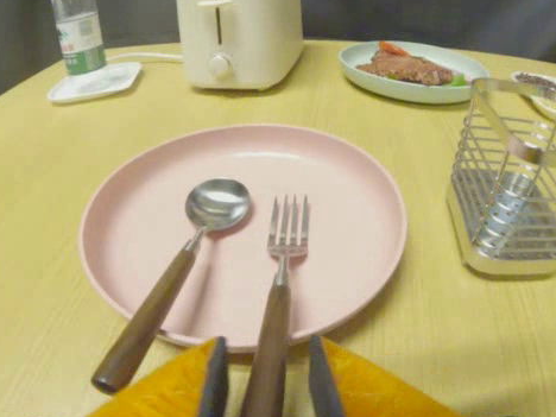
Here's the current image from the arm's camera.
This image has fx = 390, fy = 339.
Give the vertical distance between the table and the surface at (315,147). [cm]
about 2.0 cm
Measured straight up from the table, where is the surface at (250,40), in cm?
about 7.7 cm
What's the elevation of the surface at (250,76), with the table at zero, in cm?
about 2.7 cm
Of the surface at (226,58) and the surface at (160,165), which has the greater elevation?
the surface at (226,58)
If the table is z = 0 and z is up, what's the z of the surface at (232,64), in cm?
about 4.5 cm
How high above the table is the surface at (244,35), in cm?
about 8.6 cm
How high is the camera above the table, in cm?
about 19.4 cm
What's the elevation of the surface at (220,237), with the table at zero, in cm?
about 0.0 cm
